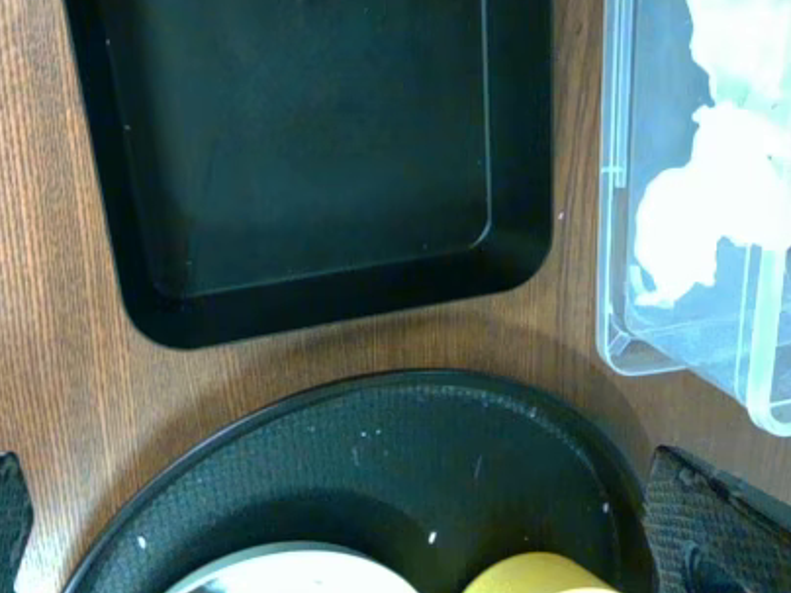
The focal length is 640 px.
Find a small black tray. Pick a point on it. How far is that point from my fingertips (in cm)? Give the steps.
Where the fingertips would meet: at (337, 485), depth ≈ 9.5 cm
Small black tray: at (312, 42), depth ≈ 27.9 cm
Ahead = object depth − fingertip depth = 27.9 − 9.5 = 18.4 cm
Right of the fingertips ≈ -1.3 cm
Down from the fingertips ≈ -13.0 cm
Straight-line distance = √(ahead² + right² + down²) = √(18.4² + (-1.3)² + (-13.0)²) = 22.6 cm
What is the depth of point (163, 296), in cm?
28.8
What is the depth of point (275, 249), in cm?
29.8
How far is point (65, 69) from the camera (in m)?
0.257
